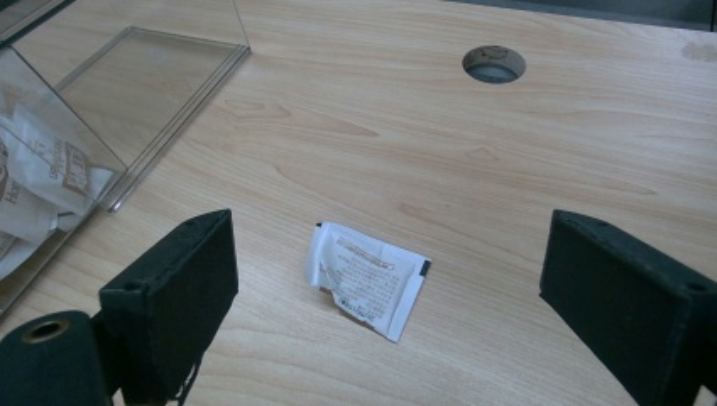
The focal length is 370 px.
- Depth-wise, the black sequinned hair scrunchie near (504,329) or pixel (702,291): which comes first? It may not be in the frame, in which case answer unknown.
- unknown
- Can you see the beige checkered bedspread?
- no
- Locate a small white sachet with one point. It may not be in the frame, in which case answer unknown.
- (367,279)
